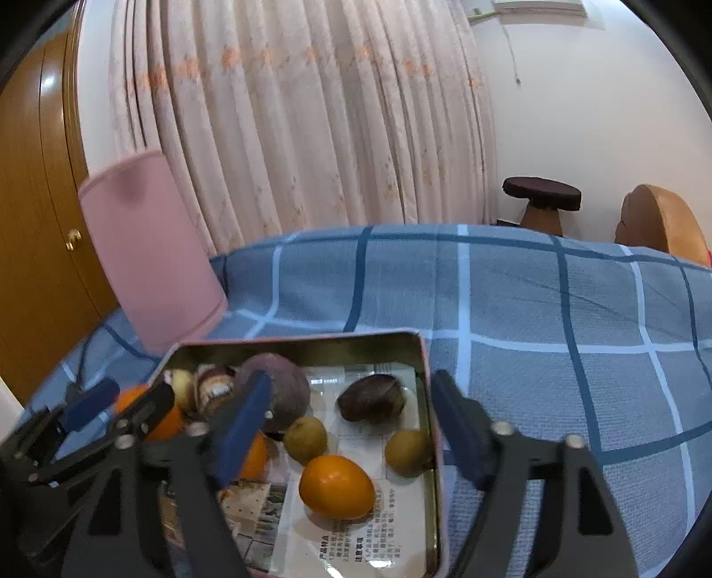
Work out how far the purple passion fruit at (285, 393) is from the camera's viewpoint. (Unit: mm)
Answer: 156 mm
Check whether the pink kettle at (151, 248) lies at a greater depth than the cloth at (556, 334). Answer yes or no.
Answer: yes
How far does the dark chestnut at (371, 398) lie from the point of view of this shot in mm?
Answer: 152 mm
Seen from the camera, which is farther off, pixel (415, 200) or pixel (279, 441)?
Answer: pixel (415, 200)
